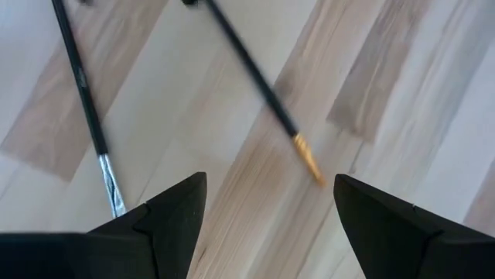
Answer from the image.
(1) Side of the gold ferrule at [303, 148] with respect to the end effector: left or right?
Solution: right
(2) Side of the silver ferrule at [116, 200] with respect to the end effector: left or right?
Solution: left
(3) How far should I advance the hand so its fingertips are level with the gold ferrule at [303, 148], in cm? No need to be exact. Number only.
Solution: 7
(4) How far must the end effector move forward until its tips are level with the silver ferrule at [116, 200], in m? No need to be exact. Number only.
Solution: 0.04
